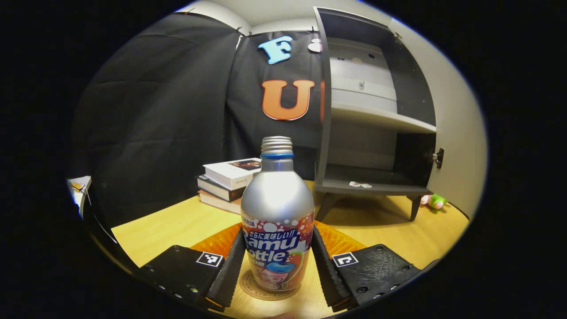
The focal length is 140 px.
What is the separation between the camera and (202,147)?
673mm

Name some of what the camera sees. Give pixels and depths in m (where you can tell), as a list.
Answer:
- table (177, 226): 0.243 m
- small cabinet (372, 115): 0.258 m
- bottle (277, 212): 0.087 m
- coaster (255, 289)
- books (228, 184): 0.349 m

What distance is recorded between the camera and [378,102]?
17.97 inches

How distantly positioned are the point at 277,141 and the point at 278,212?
6.0 cm

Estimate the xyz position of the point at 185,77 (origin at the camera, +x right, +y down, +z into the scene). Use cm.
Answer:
(-51.1, -50.3, 48.4)

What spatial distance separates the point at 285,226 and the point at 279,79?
0.85 metres

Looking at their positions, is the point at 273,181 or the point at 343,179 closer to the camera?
the point at 273,181

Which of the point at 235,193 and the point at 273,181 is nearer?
the point at 273,181

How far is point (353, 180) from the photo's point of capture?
13.50 inches

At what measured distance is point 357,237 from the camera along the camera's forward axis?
0.900 ft

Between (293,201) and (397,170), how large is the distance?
0.58 m

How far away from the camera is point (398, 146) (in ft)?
1.44

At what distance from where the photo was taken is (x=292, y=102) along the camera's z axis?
2.243ft

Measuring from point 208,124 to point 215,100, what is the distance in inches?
6.63

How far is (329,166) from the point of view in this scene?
475 millimetres

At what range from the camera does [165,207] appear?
0.52m

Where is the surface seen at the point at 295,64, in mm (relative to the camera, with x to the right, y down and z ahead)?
(79, -670, 675)

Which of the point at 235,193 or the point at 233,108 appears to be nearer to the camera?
the point at 235,193
